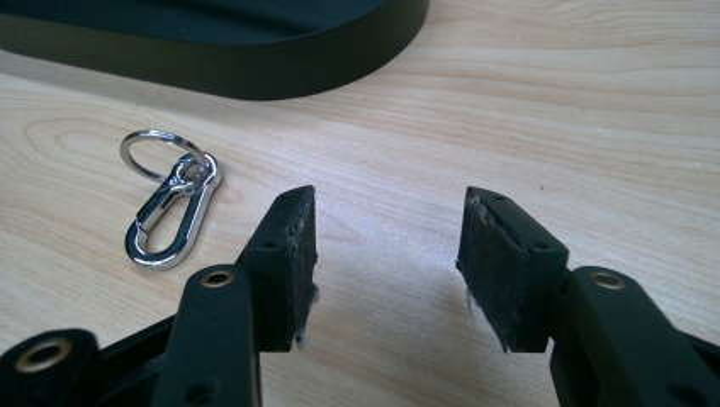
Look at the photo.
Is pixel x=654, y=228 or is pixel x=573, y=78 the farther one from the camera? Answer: Pixel x=573, y=78.
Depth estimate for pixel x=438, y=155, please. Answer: 14.6 cm.
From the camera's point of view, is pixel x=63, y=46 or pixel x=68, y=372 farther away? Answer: Pixel x=63, y=46.
